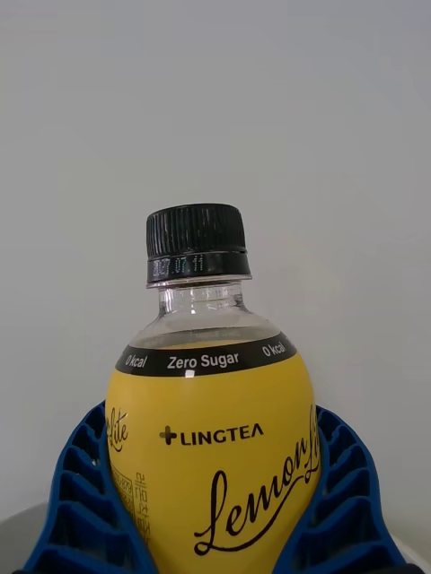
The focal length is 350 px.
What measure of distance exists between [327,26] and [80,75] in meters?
0.198

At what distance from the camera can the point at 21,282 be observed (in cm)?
30.9

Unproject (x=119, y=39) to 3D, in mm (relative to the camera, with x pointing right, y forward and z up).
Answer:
(-76, 281, 200)

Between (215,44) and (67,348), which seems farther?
(67,348)

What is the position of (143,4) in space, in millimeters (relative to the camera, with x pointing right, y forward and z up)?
(-57, 279, 228)

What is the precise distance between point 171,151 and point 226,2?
124mm

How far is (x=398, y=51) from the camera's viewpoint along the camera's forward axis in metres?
0.259

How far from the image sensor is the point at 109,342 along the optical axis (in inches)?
11.77

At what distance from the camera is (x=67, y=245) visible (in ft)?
0.957

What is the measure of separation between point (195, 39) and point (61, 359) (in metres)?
0.291

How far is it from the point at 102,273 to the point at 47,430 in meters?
0.174

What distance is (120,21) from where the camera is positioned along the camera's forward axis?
0.281 m

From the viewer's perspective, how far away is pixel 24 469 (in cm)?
34.7

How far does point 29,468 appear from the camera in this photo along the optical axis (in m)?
0.346

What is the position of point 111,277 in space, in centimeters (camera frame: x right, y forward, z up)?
(-8.4, 29.0, 0.8)

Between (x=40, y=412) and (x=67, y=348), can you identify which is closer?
(x=67, y=348)

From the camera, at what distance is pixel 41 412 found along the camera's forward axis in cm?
33.7

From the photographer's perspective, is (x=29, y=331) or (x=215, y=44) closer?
(x=215, y=44)

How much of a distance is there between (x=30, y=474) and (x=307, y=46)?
45.6 centimetres

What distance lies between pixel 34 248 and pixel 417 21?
0.349 m

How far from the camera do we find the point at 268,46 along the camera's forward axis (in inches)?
10.59
